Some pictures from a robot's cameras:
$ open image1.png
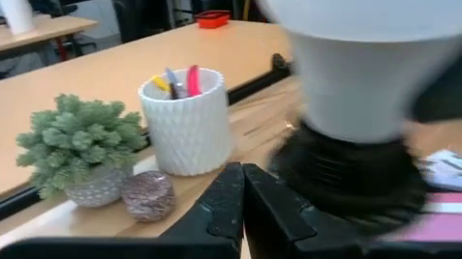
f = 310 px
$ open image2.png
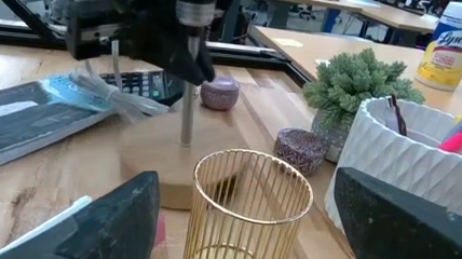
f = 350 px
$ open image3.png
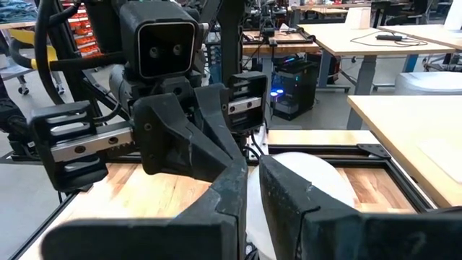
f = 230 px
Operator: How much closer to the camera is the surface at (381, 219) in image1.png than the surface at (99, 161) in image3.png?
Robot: 2.7 inches
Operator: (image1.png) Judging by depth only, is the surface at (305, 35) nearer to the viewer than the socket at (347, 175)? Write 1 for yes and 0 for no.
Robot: 1
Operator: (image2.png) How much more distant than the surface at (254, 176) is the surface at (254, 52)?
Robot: 21.2 inches
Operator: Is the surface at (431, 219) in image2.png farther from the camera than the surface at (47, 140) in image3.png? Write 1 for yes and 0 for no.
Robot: 0
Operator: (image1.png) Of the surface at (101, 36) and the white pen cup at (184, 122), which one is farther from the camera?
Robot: The surface at (101, 36)
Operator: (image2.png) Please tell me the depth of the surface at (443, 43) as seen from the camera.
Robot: 35.1 inches
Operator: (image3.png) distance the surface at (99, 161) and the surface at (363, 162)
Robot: 22.1 inches
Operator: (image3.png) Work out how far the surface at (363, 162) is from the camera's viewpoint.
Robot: 21.7 inches
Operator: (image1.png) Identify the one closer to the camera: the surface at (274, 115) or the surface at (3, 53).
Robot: The surface at (274, 115)
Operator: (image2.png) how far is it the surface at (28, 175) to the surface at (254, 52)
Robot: 22.9 inches
